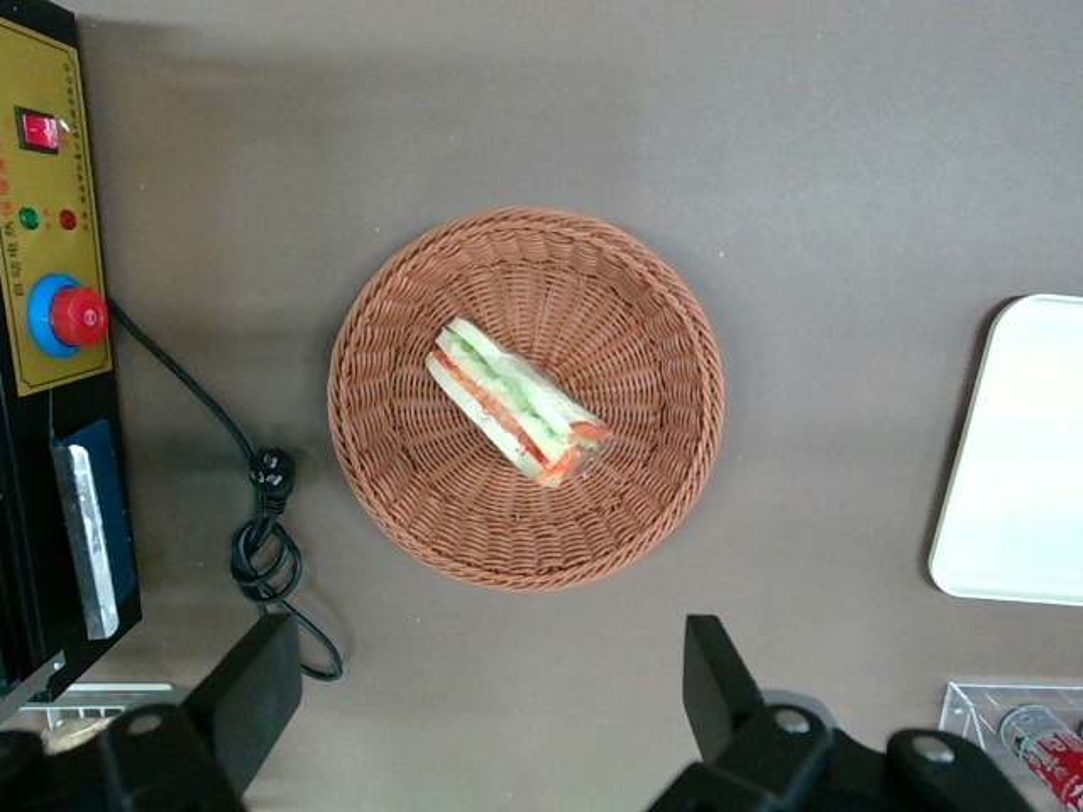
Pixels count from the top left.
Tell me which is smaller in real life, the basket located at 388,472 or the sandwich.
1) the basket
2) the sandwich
2
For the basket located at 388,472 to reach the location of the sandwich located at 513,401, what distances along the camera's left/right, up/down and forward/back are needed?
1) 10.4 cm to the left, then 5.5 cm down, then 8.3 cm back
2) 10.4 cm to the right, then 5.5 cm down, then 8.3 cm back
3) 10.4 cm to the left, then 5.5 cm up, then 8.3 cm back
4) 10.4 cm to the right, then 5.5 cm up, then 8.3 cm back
4
